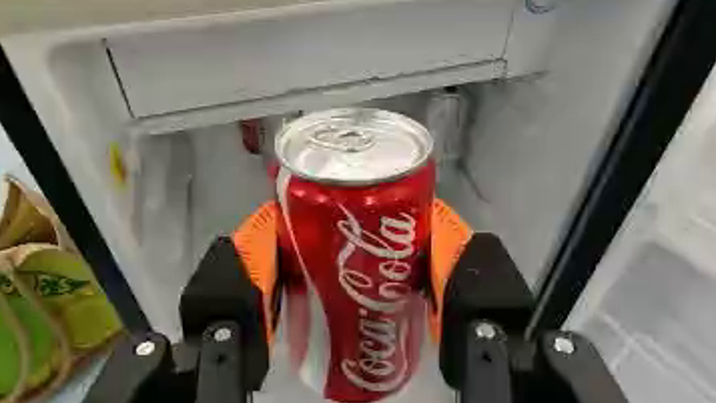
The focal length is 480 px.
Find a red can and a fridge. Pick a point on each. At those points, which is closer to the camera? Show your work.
Red can: at (355, 177), depth ≈ 15.3 cm
Fridge: at (702, 129), depth ≈ 29.3 cm
Depths: 15.3 < 29.3
Closer: red can
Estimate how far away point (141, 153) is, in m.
0.425
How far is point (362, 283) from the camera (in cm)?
16.2
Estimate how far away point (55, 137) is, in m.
0.299
